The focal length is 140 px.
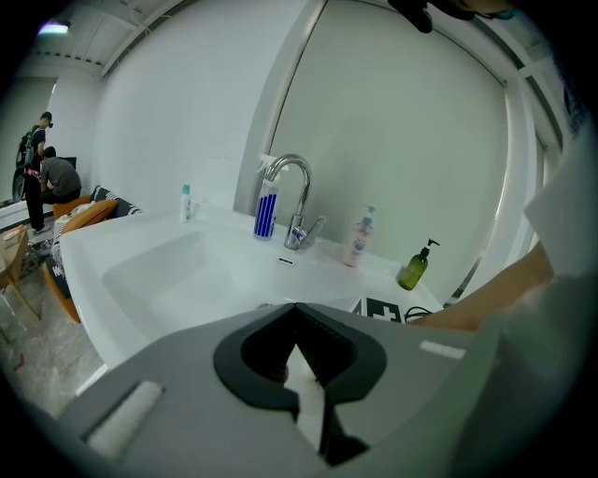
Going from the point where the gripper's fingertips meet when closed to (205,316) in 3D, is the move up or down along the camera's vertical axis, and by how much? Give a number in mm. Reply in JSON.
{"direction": "down", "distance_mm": 139}

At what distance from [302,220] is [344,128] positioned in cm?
48.5

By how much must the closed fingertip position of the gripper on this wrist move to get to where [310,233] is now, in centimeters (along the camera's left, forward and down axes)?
(-3.3, 25.0, -5.9)

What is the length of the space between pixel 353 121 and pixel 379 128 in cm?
12.4

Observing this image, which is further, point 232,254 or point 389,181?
point 389,181

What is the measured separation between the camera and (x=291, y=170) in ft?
1.960

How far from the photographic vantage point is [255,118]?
42.5 centimetres

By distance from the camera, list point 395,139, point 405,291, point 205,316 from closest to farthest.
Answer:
point 205,316 → point 405,291 → point 395,139

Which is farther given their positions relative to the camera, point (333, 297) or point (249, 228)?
point (249, 228)

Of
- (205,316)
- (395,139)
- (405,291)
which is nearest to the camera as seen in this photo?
(205,316)

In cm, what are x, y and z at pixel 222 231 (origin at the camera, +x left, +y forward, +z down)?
(23.2, 42.5, -1.2)

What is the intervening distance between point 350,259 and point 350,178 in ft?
1.225

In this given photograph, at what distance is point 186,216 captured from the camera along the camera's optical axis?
0.416m

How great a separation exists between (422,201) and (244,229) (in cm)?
82.4

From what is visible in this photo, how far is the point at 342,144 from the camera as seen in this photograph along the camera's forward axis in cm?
53.8

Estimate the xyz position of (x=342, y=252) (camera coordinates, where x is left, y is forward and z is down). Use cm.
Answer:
(-16.0, 45.9, 5.6)

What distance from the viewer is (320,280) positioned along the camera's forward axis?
0.399 metres

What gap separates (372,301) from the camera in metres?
0.179

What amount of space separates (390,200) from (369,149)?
25.0cm

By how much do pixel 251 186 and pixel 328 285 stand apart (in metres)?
0.508

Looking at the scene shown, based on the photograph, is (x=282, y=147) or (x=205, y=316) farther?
(x=282, y=147)

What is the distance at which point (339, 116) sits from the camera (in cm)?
50.0

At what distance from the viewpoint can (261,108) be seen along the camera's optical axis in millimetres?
425

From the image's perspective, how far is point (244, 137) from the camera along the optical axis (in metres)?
0.435

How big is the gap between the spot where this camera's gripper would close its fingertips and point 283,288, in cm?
32.1

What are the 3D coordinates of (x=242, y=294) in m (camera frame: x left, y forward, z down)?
(0.154, 0.382, 0.173)

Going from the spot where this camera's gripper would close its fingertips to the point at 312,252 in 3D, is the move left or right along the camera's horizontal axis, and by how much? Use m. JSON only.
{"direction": "right", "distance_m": 0.049}
